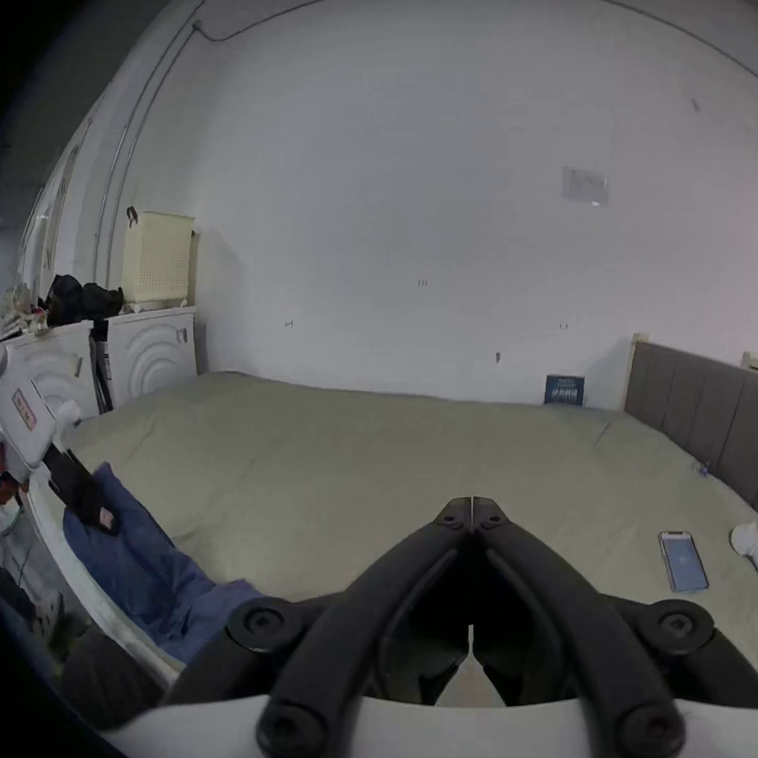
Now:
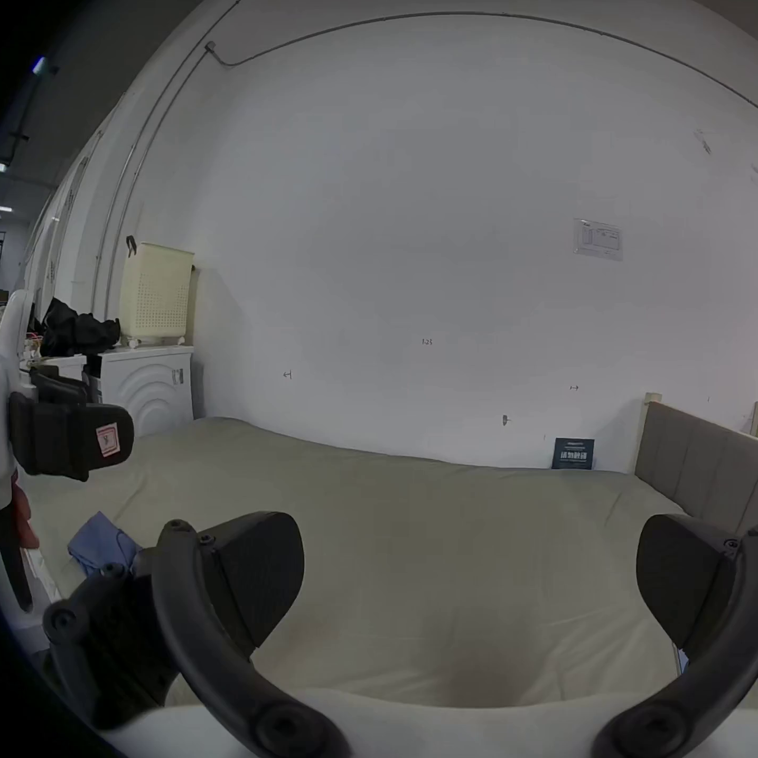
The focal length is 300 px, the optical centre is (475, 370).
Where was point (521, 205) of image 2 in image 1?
[510, 156]
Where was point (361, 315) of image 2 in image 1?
[359, 262]
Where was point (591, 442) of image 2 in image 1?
[581, 380]
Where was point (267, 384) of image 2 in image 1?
[269, 335]
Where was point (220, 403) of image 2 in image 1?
[223, 357]
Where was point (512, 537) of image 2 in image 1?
[503, 454]
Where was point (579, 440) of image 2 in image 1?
[570, 378]
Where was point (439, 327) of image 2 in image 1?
[433, 269]
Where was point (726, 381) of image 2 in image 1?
[713, 328]
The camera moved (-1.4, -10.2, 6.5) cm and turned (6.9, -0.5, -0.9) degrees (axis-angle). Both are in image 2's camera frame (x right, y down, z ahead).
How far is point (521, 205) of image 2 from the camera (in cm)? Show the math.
In image 1: (510, 156)
Lens distortion: too large to triangulate
Depth by eye ≈ 111.2 cm
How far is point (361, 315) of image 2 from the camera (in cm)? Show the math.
In image 1: (359, 262)
Lens distortion: too large to triangulate
Depth by eye ≈ 116.0 cm
